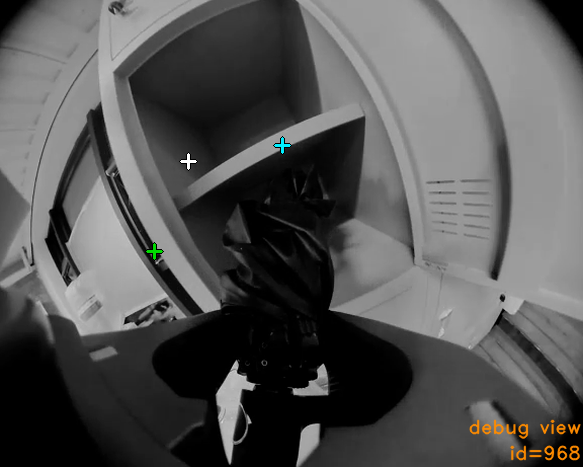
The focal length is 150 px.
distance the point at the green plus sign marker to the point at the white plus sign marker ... 103.0 cm
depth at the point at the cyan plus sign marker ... 16.1 cm
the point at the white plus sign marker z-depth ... 27.1 cm
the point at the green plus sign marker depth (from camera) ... 87.7 cm
